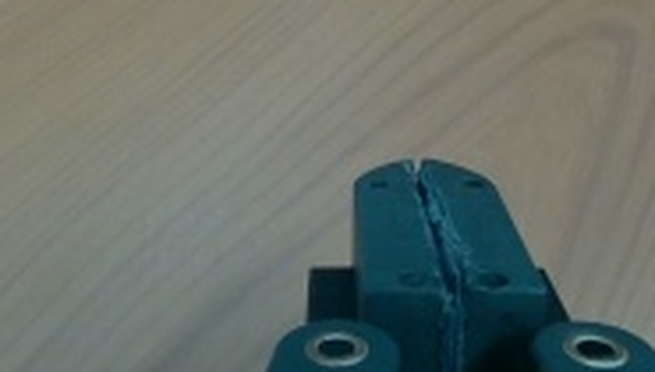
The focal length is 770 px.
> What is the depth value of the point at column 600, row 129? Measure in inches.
The depth is 8.2 inches.
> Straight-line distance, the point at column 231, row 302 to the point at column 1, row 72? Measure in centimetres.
It's about 8.3 centimetres.
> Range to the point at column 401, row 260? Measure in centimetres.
8.8 centimetres from the camera.
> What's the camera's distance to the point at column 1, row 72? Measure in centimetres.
The depth is 18.8 centimetres.
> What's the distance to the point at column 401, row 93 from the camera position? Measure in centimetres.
The camera is 20.6 centimetres from the point at column 401, row 93.
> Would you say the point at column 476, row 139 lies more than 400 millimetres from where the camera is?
no
